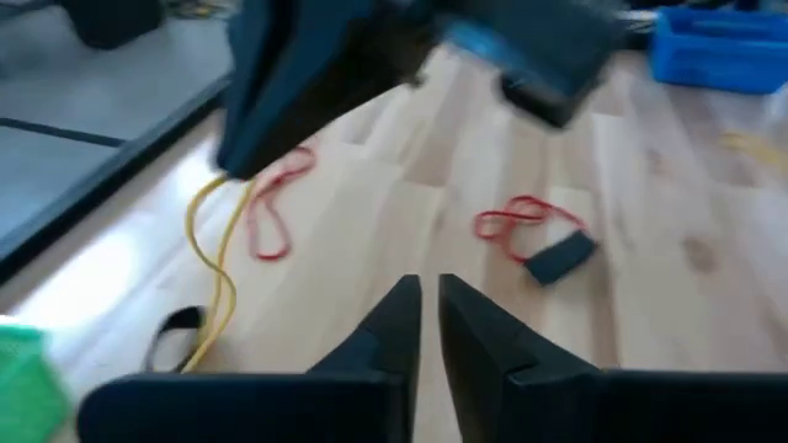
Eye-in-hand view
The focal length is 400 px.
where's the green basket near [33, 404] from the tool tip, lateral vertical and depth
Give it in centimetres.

Left: 18.6 centimeters, then down: 9.2 centimeters, then forward: 5.3 centimeters

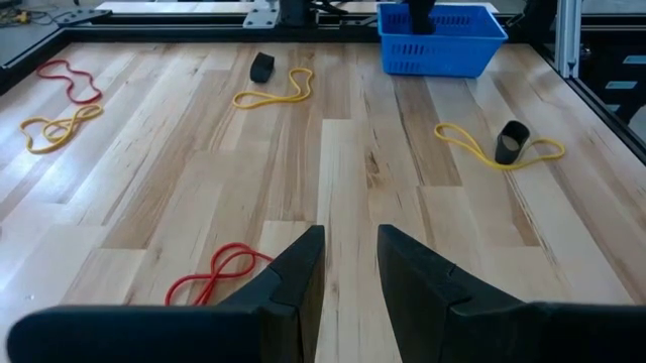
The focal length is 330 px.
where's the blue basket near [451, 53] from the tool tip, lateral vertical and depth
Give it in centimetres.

Right: 14.5 centimeters, then up: 7.0 centimeters, then forward: 33.7 centimeters

